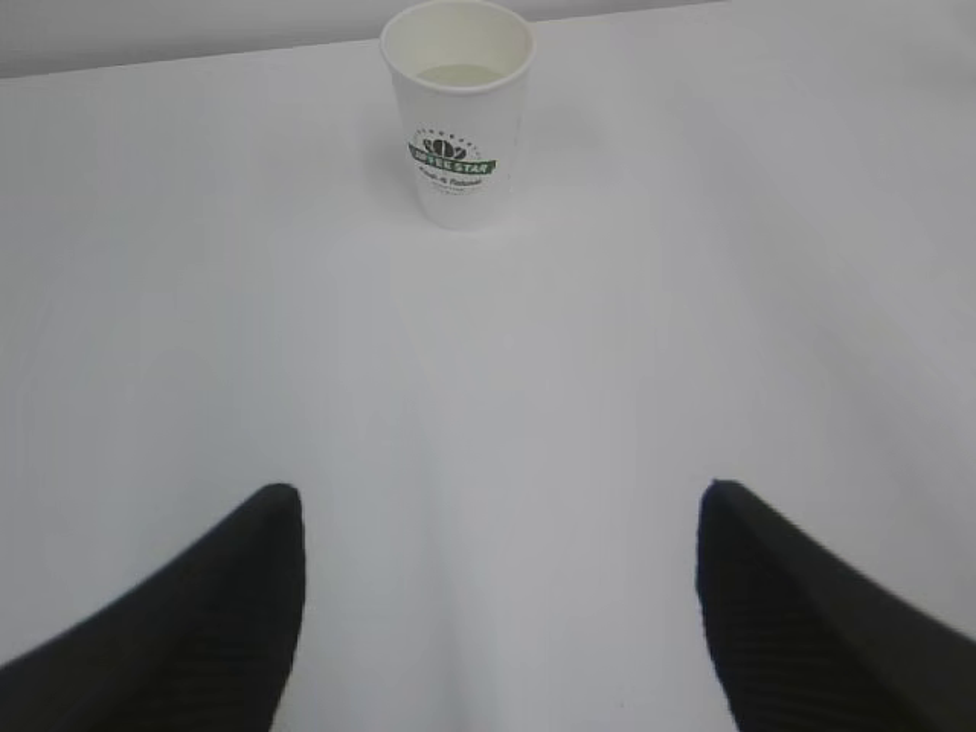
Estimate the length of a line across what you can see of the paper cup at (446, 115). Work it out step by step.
True span ≈ 6.8 cm
Endpoints: (400, 115), (522, 115)
Apparent span = 522 - 400 = 122 px
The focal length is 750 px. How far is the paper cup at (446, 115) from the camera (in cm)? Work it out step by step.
Distance = focal length * true span / apparent span = 750 * 6.8 / 122 = 41.8 cm
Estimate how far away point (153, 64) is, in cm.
59.3
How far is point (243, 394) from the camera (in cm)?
40.9
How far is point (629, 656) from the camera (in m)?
0.327
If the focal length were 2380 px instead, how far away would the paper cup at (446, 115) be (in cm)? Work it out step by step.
Distance = focal length * true span / apparent span = 2380 * 6.8 / 122 = 132.7 cm
